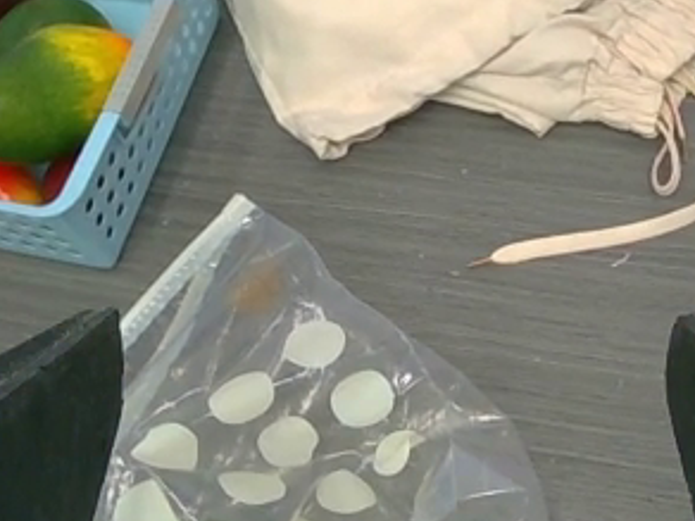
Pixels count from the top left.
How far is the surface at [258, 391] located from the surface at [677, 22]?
310 mm.
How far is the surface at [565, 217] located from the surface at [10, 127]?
296 mm.
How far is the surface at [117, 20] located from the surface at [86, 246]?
188 mm.
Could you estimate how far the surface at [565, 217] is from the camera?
507 mm.
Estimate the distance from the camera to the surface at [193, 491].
408 mm.
